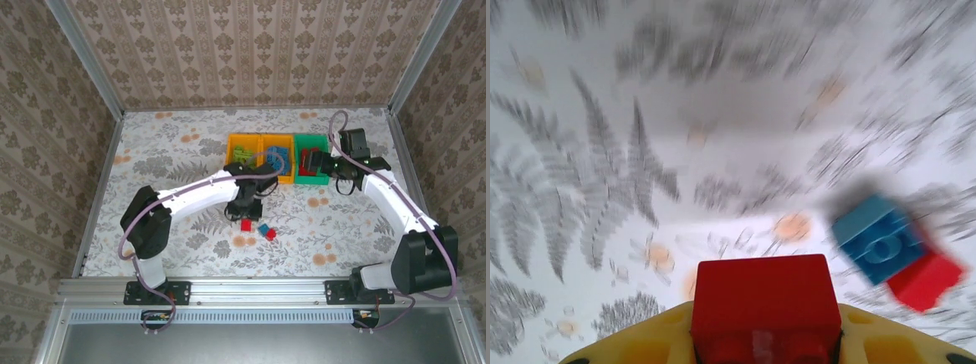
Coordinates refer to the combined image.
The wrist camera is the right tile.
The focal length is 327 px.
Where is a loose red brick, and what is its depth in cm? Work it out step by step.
Position in the image: (925, 280)
Endpoints: (899, 302), (954, 262)
Size in pixels = √((954 − 899)² + (302 − 262)²) = 68 px
Actual size ≈ 3.1 cm
Distance from the camera = focal length × actual size / size in pixels = 327 × 3.1 / 68 = 14.9 cm
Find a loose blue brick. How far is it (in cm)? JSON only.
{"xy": [877, 238], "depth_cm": 14.7}
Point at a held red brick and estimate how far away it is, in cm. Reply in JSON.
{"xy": [766, 310], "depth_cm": 7.3}
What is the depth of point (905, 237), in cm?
14.9
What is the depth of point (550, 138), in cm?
15.0
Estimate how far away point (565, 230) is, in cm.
16.9
